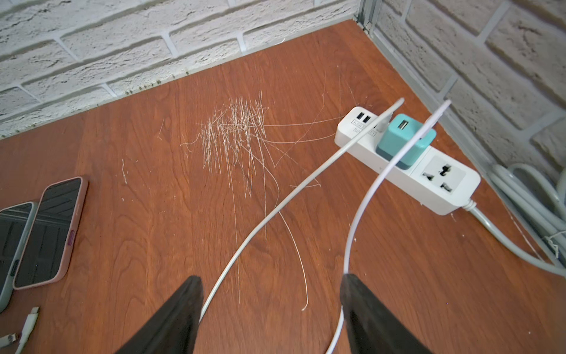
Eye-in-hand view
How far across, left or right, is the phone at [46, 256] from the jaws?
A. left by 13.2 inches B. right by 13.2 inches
A. left by 13.2 inches

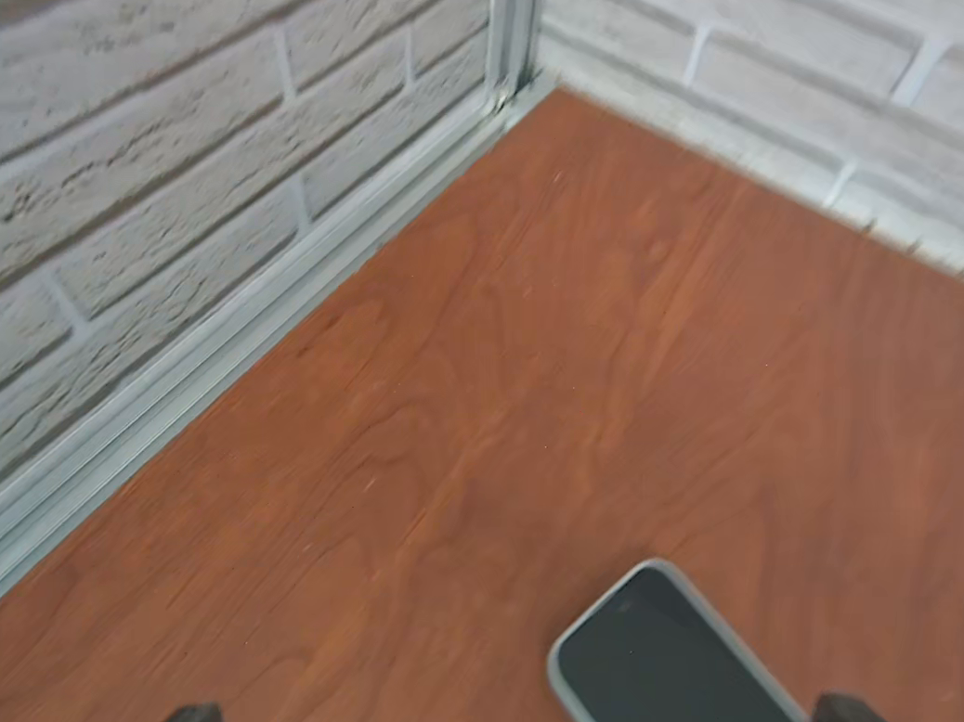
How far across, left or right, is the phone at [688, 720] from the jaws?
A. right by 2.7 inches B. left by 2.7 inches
A. right by 2.7 inches

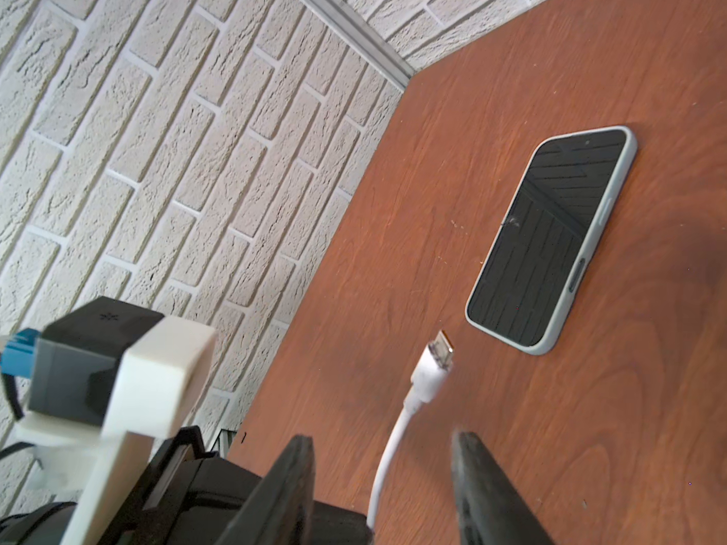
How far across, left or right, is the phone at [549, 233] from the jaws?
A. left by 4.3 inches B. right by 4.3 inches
B. right by 4.3 inches

